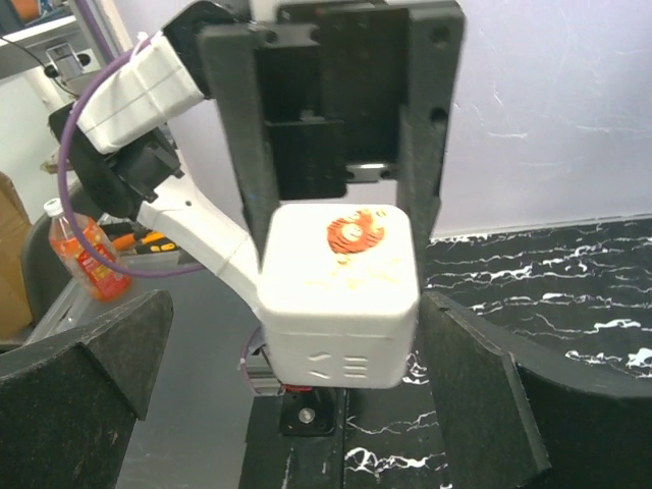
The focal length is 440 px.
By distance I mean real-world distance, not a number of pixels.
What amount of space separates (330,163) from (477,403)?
0.163m

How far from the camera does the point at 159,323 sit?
14.1 cm

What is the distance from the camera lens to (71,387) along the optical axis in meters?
0.088

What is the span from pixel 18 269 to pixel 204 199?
34.81 inches

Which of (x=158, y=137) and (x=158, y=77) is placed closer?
(x=158, y=77)

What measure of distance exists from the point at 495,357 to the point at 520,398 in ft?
0.037

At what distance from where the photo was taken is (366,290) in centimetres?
15.4

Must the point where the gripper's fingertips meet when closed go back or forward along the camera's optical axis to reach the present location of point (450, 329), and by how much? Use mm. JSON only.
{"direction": "back", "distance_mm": 34}

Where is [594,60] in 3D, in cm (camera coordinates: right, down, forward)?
(37.2, -25.5, 61.9)

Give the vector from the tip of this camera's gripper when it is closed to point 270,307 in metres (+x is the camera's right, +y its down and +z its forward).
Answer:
(-0.007, 0.003, 0.003)

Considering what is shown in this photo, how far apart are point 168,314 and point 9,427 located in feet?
0.272

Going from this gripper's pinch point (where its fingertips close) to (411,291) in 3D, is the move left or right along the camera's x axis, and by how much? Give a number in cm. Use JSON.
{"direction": "right", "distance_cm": 4.1}

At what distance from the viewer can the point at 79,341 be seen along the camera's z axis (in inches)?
3.72

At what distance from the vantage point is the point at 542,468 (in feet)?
0.234

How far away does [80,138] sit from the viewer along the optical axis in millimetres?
418

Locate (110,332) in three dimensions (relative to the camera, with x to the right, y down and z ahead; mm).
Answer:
(-53, 22, 106)

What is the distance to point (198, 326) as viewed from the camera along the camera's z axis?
715 mm

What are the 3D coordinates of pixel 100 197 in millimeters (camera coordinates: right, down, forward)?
(-242, -51, 465)

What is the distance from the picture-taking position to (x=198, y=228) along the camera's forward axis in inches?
18.79

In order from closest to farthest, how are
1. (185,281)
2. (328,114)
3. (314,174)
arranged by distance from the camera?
1. (328,114)
2. (314,174)
3. (185,281)

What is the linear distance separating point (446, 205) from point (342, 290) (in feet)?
2.229

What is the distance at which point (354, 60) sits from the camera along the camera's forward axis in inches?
7.93

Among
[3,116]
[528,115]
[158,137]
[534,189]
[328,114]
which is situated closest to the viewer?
[328,114]

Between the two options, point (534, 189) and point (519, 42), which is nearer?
point (519, 42)

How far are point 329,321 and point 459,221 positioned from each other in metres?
0.689

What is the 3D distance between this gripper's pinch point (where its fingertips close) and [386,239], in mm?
46

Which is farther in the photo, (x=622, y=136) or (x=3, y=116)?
(x=3, y=116)
